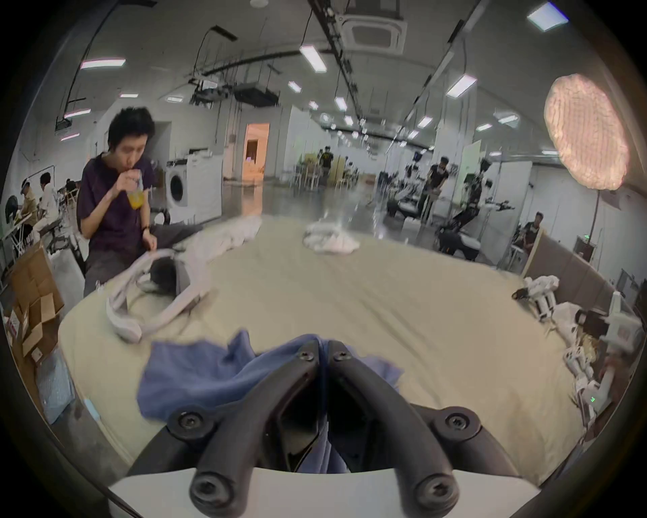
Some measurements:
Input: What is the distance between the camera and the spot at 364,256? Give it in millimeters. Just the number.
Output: 792
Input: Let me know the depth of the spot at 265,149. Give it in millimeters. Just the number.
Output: 6102
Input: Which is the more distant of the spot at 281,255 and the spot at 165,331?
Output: spot at 281,255
